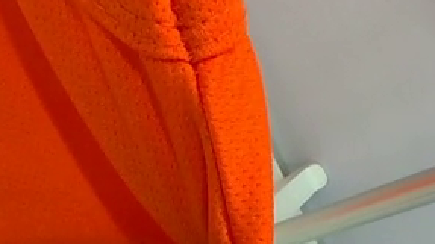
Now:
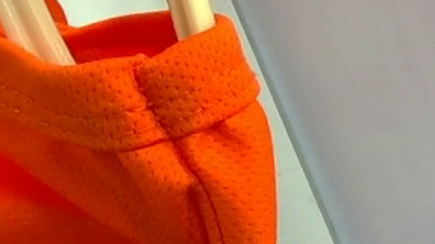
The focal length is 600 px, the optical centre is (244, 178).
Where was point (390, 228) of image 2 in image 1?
[288, 56]
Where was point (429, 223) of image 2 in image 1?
[327, 49]
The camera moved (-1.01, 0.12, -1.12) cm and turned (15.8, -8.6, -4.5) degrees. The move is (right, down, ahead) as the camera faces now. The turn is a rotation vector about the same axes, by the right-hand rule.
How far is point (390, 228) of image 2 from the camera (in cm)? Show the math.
In image 1: (288, 56)
Lens distortion: small
With the camera's turn undone = (288, 56) rotated by (-15.8, 8.6, 4.5) degrees = (382, 230)
Shift in x = 382 − 390 = -8 px, too small to triangulate
Depth ≈ 63.9 cm
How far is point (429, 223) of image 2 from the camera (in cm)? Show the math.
In image 1: (327, 49)
Lens distortion: small
With the camera's turn undone = (327, 49) rotated by (-15.8, 8.6, 4.5) degrees = (423, 226)
Shift in x = 423 − 429 = -6 px, too small to triangulate
Depth ≈ 61.2 cm
